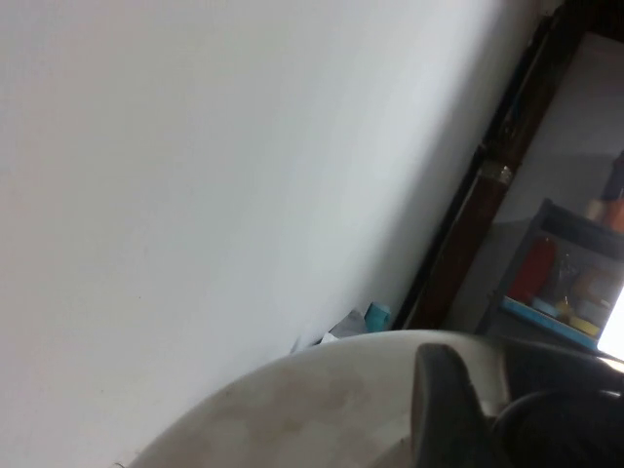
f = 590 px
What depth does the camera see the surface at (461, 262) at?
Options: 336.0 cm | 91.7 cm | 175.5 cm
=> 336.0 cm
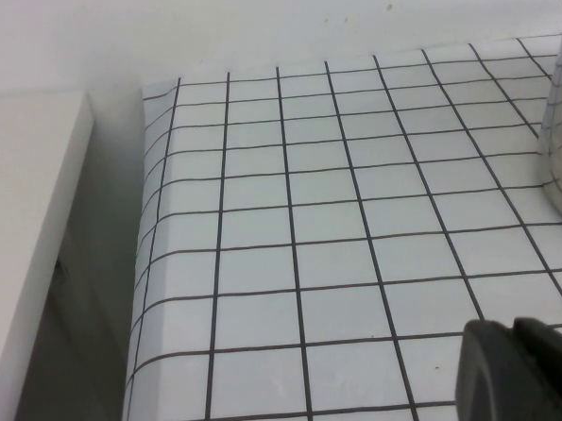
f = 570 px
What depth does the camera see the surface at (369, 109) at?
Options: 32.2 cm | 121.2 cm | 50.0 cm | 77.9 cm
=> 50.0 cm
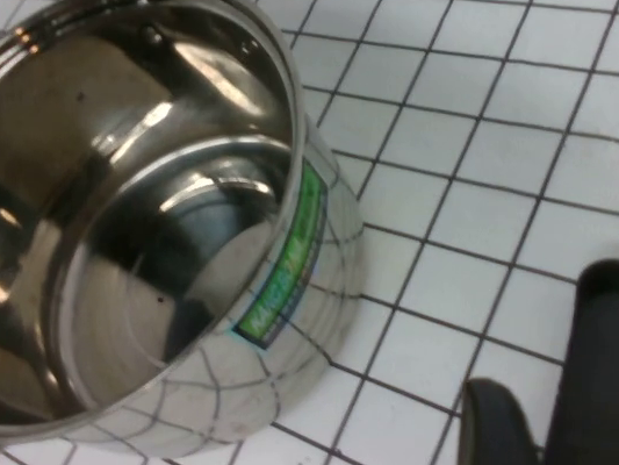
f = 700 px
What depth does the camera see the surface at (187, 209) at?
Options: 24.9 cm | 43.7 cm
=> 43.7 cm
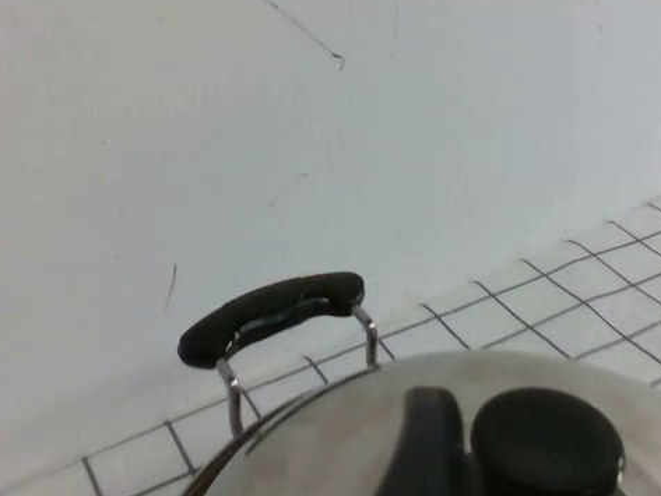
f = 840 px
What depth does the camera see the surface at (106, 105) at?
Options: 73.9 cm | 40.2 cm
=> 40.2 cm
